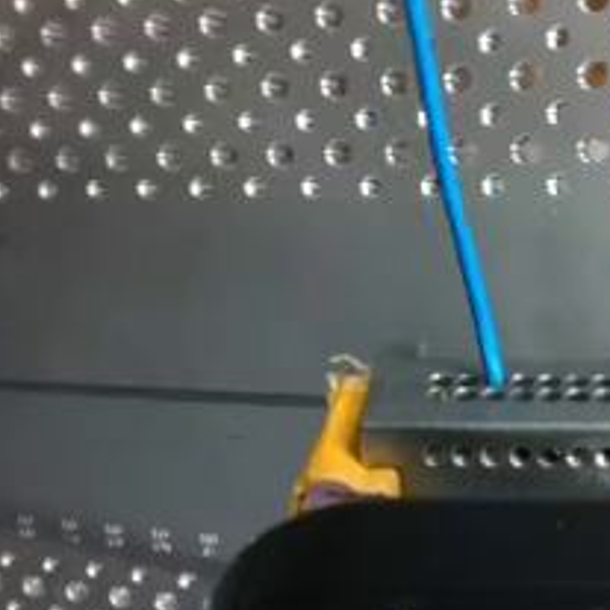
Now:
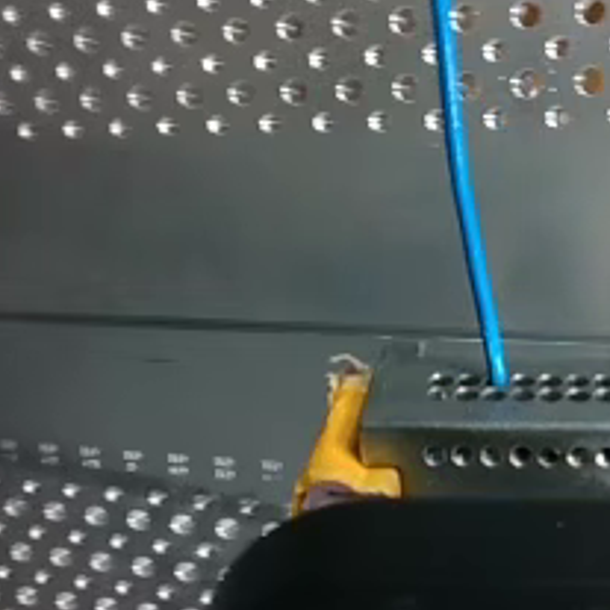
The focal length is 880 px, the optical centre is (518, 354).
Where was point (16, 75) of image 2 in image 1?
[87, 129]
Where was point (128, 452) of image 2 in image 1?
[203, 535]
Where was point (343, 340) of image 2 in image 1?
hidden
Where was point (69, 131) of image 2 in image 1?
[145, 190]
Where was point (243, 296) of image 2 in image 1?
[336, 370]
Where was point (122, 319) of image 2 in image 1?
[200, 393]
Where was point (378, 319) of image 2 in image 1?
hidden
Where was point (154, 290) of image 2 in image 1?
[237, 362]
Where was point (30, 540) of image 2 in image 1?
out of view
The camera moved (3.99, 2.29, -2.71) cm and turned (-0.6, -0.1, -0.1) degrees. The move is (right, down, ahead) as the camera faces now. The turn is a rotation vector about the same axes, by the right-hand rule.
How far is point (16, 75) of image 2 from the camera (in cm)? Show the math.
Same point in image 1: (87, 129)
Lens distortion: small
Corrected for the turn = (87, 129) rotated by (0.6, 0.1, 0.1) degrees = (88, 119)
Disparity in x = 88 − 16 = 72 px
Pixels from centre = 88 − 518 = -430 px
Depth = (focal length × move right − pixels from centre × move ahead) ÷ disparity = (880 × 3.99 − (-430) × (-2.71)) ÷ 72 = (3511.2 − 1165.3) ÷ 72 = 2345.9 ÷ 72 = 32.6 cm
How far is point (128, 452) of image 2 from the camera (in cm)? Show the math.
Same point in image 1: (203, 535)
Lens distortion: small
Corrected for the turn = (203, 535) rotated by (0.6, 0.1, 0.1) degrees = (205, 525)
Disparity in x = 205 − 128 = 77 px
Pixels from centre = 205 − 518 = -313 px
Depth = (focal length × move right − pixels from centre × move ahead) ÷ disparity = (880 × 3.99 − (-313) × (-2.71)) ÷ 77 = (3511.2 − 848.23) ÷ 77 = 2662.97 ÷ 77 = 34.6 cm
